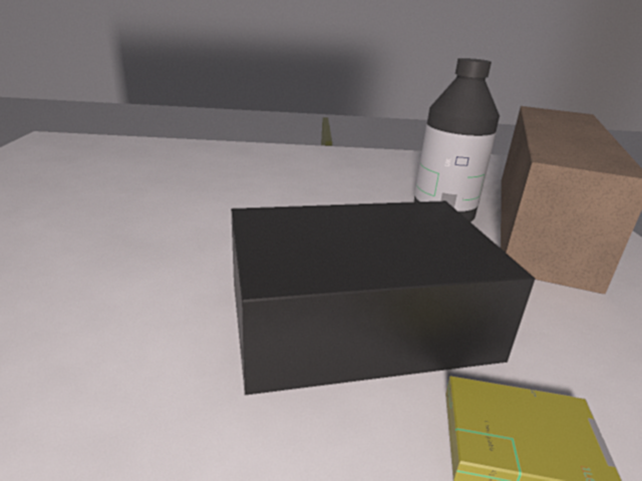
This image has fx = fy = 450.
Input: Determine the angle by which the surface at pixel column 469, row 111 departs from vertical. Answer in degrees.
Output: 34
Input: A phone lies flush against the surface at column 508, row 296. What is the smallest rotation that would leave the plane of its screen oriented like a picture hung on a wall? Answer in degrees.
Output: 0
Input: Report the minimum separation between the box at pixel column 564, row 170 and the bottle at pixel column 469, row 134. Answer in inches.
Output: 1
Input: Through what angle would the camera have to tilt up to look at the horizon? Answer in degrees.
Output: 28
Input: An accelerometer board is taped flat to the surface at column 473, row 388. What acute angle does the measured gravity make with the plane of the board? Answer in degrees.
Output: 90
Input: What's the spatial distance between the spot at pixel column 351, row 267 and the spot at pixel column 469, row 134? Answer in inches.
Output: 9
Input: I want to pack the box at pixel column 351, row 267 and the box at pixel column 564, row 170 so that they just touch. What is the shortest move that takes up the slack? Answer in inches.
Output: 2
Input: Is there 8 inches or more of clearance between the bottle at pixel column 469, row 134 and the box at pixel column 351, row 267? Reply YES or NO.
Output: NO
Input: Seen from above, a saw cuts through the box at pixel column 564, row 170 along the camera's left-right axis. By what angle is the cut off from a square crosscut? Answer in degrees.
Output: 18
